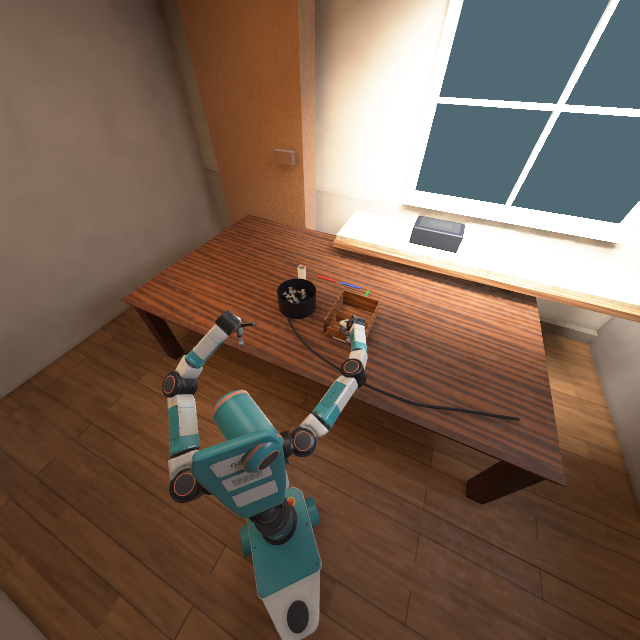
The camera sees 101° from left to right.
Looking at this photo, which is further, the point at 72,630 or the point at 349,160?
the point at 349,160

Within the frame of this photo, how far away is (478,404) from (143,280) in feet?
10.798

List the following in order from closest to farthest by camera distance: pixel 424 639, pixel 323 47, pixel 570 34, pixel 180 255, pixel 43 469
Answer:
1. pixel 424 639
2. pixel 570 34
3. pixel 43 469
4. pixel 323 47
5. pixel 180 255

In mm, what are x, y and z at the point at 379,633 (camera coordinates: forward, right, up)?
(1281, 291, -1531)

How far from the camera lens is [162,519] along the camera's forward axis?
158.3 centimetres

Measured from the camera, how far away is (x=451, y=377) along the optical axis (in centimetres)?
144.7

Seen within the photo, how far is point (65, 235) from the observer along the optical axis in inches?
85.15

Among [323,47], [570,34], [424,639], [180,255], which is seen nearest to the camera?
[424,639]

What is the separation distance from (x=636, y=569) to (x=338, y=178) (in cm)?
337.7

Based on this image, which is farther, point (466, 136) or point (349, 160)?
point (349, 160)

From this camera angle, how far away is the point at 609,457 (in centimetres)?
183.7

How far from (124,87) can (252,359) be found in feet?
8.366

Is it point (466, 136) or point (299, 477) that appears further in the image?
point (466, 136)

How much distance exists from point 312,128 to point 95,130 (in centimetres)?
176.7

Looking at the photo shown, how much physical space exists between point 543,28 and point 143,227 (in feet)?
11.253

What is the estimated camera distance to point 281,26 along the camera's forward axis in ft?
5.770

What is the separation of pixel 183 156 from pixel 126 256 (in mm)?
1260

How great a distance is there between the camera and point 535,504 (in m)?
1.646

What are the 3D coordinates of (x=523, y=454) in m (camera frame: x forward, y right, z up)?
(1.176, 0.913, -0.603)

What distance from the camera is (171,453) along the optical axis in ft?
2.920

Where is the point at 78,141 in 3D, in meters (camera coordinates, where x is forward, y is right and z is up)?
(2.056, -1.894, 1.400)

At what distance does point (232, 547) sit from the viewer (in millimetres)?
1497

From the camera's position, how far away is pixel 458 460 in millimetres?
1818
